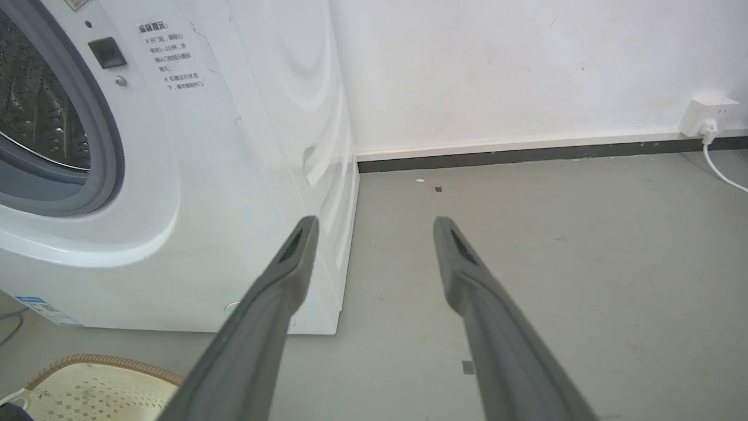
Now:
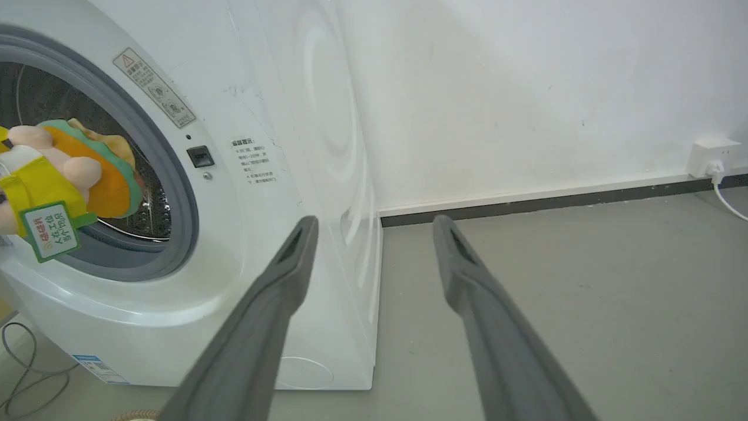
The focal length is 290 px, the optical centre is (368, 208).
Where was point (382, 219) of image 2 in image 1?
[359, 164]
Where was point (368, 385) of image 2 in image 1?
[332, 330]
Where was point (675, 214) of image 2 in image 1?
[659, 174]
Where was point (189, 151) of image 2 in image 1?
[91, 44]
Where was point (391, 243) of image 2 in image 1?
[368, 189]
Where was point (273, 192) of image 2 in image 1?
[202, 104]
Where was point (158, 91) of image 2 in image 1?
out of view
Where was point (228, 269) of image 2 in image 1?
[165, 204]
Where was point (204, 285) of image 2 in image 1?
[141, 222]
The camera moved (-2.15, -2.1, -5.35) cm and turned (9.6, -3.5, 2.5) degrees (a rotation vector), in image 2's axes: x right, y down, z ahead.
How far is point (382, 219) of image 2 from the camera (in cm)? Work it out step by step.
In image 1: (359, 164)
Lens distortion: small
Without the rotation = (359, 164) rotated by (-9.6, 3.5, -2.5) degrees = (376, 213)
Parallax in x = 376 - 382 = -6 px, too small to triangulate
Depth by eye: about 92.1 cm
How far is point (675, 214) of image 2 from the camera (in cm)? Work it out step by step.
In image 1: (659, 174)
Lens distortion: too large to triangulate
Depth by eye: about 73.4 cm
